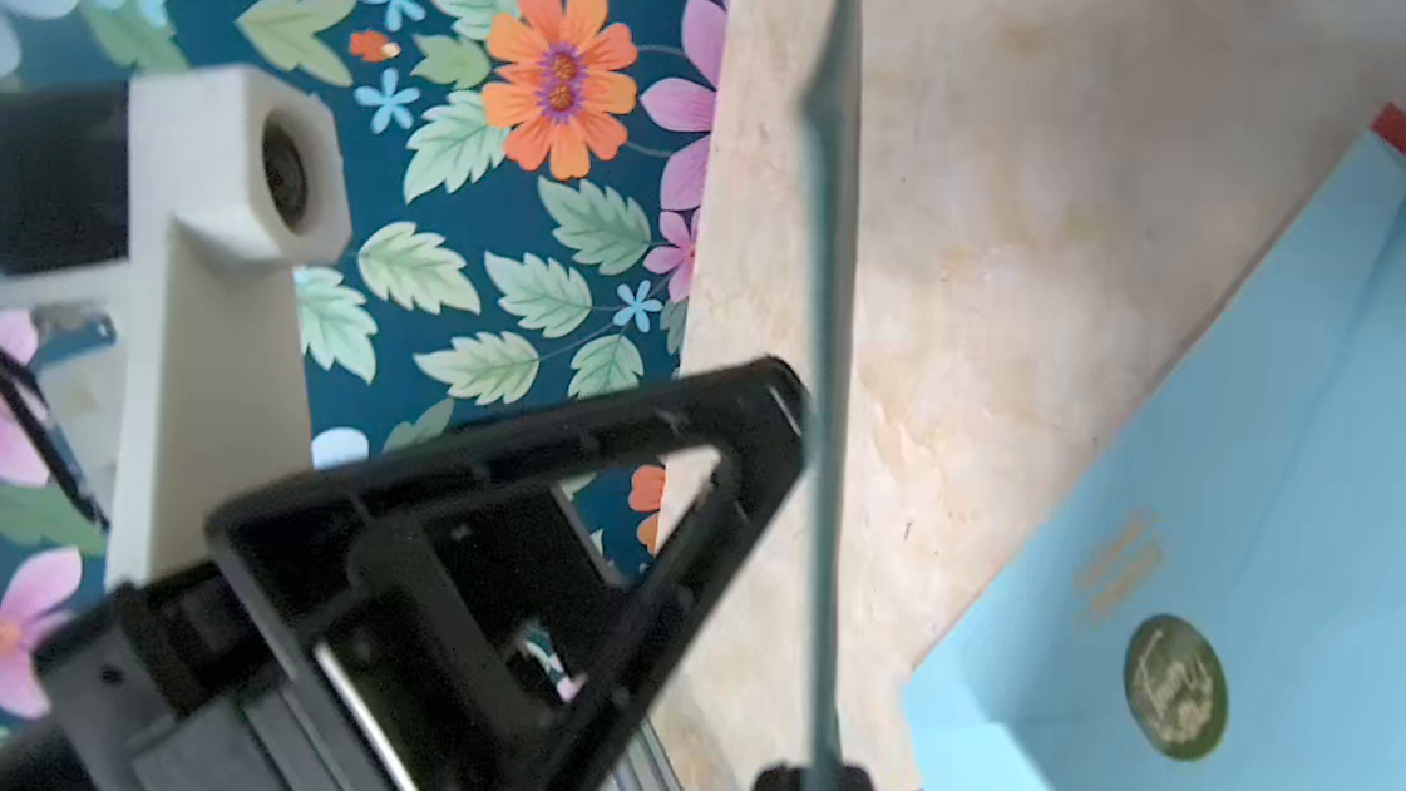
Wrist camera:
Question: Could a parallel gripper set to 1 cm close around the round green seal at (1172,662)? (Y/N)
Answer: N.

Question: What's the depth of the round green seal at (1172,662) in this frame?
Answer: 21.0 cm.

